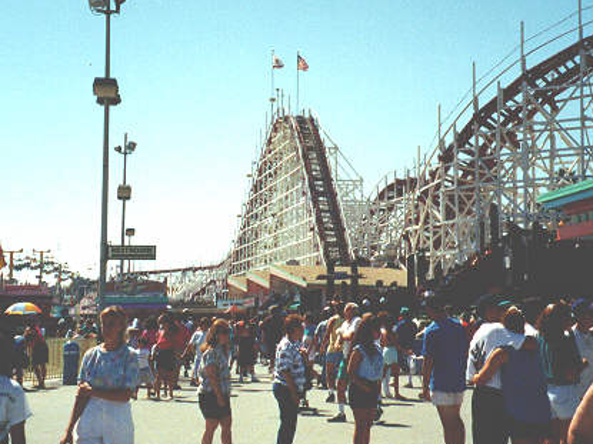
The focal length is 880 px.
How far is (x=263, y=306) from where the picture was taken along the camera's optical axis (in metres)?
40.8

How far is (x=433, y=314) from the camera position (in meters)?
8.34

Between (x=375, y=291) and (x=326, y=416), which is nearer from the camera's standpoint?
(x=326, y=416)

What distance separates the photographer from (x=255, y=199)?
61.0 metres

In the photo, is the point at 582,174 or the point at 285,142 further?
the point at 285,142

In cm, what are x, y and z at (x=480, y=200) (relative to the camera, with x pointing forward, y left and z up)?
(2963, -628, 73)

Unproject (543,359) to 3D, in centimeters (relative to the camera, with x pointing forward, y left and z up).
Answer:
(663, -189, -105)

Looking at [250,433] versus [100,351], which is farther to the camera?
[250,433]

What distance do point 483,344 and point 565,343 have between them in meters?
0.61

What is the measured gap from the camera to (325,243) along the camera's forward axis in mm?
44119

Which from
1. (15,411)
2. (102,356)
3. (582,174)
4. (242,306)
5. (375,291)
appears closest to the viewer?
(15,411)

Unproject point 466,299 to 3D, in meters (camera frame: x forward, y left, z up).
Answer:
(22.45, -4.38, -1.99)

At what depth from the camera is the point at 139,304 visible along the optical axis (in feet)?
123

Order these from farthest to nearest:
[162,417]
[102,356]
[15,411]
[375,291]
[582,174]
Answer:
[375,291] > [582,174] > [162,417] > [102,356] > [15,411]

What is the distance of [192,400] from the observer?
605 inches

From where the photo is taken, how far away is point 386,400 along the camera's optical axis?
14431 mm

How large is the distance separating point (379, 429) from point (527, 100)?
1864 cm

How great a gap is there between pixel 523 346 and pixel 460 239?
26.0m

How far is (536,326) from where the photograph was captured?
6.74 metres

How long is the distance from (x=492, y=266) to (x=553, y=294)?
1.83 meters

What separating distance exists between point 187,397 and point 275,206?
3953cm

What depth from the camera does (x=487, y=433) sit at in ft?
20.6

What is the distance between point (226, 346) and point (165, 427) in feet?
10.4
